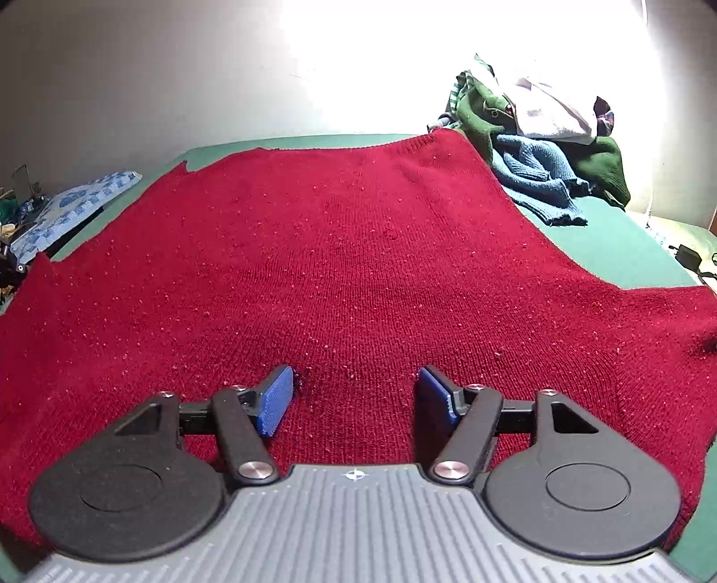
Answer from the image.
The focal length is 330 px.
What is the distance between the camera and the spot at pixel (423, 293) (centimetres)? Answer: 20.5 cm.
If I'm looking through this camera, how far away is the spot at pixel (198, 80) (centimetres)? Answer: 53.8 cm.
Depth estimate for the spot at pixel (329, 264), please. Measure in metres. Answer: 0.234 m.
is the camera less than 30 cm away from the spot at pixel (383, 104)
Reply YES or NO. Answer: NO.
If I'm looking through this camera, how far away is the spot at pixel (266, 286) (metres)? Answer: 0.216 m.
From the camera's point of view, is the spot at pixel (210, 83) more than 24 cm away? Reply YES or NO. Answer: YES.
